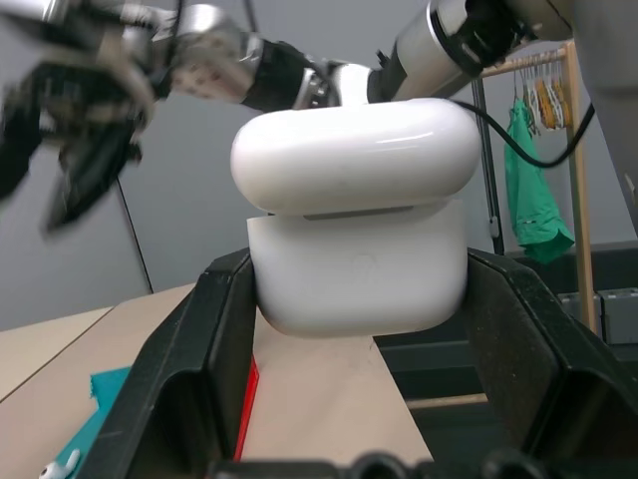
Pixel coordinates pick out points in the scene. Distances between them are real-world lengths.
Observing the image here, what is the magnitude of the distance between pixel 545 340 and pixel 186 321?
0.059 meters

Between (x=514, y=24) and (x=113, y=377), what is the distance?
423 millimetres

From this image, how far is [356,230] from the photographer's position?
0.087m

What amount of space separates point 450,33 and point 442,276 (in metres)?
0.270

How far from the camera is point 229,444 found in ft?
0.231

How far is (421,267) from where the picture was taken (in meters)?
0.087

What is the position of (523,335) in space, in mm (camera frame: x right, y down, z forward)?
(35, 16, 66)

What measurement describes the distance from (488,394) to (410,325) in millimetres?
21

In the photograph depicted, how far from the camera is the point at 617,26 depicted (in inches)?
8.60

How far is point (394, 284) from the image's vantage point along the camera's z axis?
0.087m

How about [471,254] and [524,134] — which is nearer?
[471,254]

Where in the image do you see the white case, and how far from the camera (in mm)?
(357,230), 87 mm

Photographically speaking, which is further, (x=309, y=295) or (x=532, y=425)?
(x=309, y=295)

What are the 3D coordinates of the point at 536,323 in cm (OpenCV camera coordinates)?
(3.6, 1.3, 6.4)

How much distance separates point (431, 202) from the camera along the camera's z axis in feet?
0.271

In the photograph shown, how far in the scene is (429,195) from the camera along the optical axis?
0.079m

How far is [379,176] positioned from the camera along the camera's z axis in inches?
2.95
